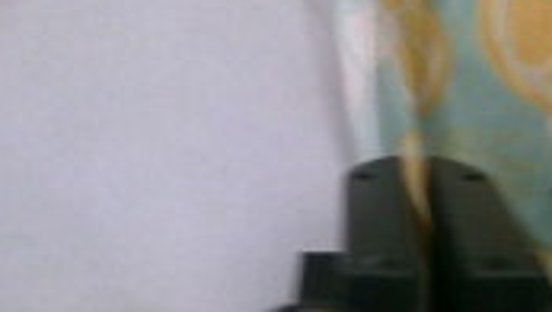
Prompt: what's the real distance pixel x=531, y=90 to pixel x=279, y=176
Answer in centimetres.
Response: 4.1 centimetres

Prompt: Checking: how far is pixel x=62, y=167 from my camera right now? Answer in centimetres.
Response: 12.8 centimetres

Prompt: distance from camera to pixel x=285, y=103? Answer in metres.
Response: 0.110 metres

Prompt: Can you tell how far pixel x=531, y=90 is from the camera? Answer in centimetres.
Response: 10.5 centimetres

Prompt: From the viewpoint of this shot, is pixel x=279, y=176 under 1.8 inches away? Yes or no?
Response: No

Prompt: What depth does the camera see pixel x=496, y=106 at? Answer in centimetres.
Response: 10.4 centimetres

